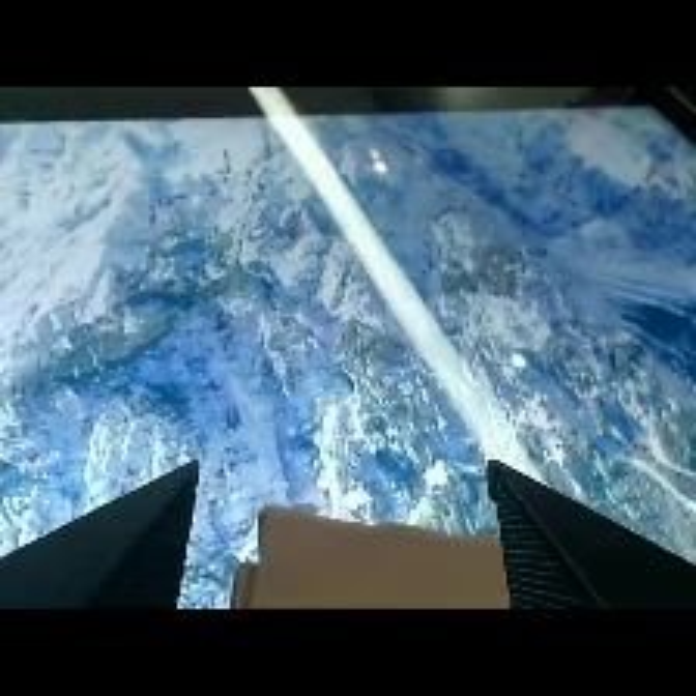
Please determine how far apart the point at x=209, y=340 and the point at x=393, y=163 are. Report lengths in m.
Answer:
0.273 metres
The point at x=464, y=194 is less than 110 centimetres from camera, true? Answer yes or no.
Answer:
Yes
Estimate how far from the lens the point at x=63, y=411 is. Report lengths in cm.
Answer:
40.2 centimetres
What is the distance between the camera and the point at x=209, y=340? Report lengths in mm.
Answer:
459 millimetres
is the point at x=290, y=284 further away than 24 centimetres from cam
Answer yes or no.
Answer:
Yes
